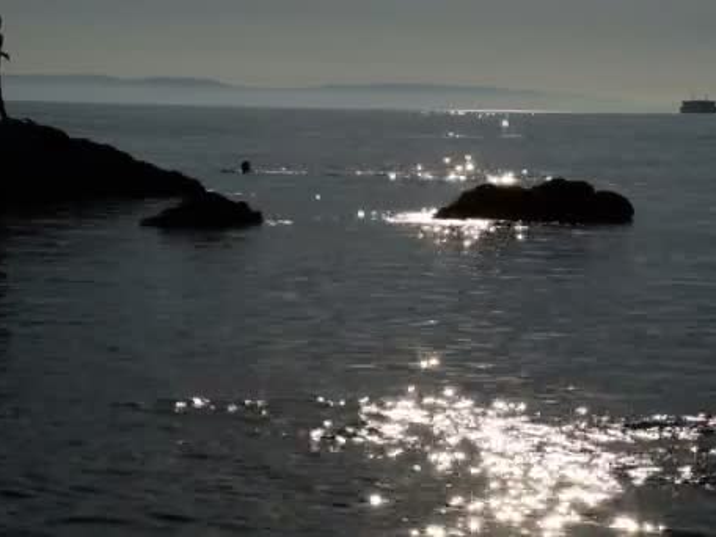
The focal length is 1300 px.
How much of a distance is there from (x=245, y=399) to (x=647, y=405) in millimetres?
5738

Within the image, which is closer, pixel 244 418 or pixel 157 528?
pixel 157 528

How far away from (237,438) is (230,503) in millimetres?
2659

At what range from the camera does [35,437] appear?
631 inches

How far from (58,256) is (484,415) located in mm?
21358

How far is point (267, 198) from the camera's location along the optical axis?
6867 centimetres

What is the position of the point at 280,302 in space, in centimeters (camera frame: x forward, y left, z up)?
(2925, 175, -76)

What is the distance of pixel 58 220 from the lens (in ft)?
157

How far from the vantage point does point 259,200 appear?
221 ft

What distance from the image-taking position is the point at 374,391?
1915cm

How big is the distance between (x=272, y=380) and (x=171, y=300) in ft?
30.1

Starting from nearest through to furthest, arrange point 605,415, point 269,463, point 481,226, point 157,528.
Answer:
point 157,528 → point 269,463 → point 605,415 → point 481,226

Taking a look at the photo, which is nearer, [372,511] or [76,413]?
[372,511]

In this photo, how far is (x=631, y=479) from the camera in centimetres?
1459

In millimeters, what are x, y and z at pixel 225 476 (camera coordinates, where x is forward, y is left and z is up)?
(14484, 1480, -2321)

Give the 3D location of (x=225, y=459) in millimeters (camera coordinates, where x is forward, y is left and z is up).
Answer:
(15227, 1556, -2238)

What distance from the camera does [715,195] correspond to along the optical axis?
7867 centimetres

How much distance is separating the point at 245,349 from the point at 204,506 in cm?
935

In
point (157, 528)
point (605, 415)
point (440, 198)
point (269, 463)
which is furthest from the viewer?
point (440, 198)

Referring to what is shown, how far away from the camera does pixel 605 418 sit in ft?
57.7

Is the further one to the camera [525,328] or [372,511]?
[525,328]

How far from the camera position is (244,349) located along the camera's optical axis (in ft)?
74.4

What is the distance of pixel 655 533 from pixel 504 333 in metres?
12.5
